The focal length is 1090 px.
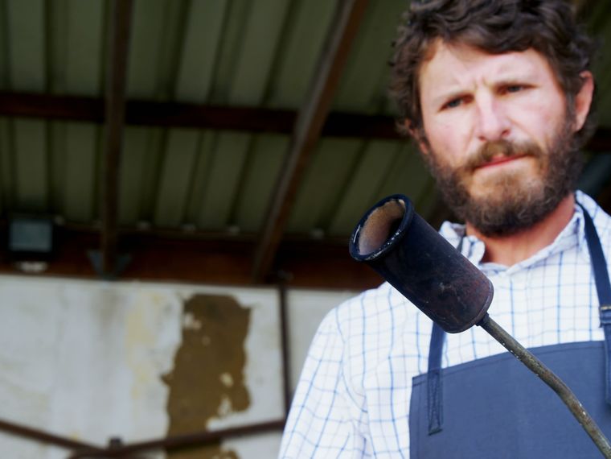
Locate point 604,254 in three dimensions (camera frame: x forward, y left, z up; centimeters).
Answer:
(183, -50, -4)

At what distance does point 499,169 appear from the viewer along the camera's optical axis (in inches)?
72.8

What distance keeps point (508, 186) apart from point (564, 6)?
0.47m

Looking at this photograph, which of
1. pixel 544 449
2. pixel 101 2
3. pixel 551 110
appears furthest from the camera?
pixel 101 2

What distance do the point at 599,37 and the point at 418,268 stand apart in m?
1.48

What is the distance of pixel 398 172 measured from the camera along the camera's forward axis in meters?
5.23

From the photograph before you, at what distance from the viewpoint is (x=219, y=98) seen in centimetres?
485

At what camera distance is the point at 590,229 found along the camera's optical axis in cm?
188

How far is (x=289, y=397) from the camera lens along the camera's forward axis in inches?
216

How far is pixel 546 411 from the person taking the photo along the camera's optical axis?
161cm

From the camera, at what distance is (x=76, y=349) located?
17.8ft

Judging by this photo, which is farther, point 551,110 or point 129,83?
point 129,83

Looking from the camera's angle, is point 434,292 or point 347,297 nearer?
point 434,292

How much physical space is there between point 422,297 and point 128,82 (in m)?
3.79

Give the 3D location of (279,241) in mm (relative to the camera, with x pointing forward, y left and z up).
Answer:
(5357, 128, -57)

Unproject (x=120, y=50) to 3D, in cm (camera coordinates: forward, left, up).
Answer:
(412, 70, 67)

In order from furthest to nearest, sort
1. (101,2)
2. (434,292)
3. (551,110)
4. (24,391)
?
1. (24,391)
2. (101,2)
3. (551,110)
4. (434,292)

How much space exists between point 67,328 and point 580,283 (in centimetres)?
403

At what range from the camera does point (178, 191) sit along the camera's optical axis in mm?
5394

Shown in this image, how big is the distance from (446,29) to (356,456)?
79 cm

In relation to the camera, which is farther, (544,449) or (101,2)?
(101,2)

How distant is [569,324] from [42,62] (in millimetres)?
3344

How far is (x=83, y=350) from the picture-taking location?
543 centimetres
